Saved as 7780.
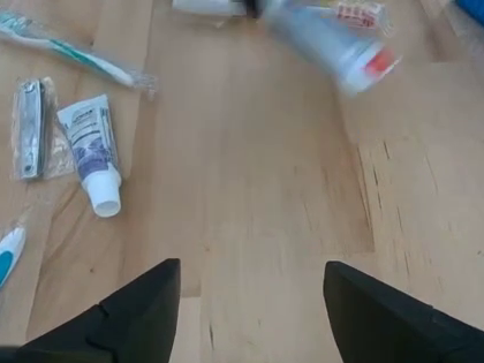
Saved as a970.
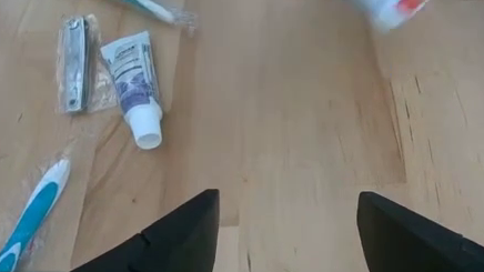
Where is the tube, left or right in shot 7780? left
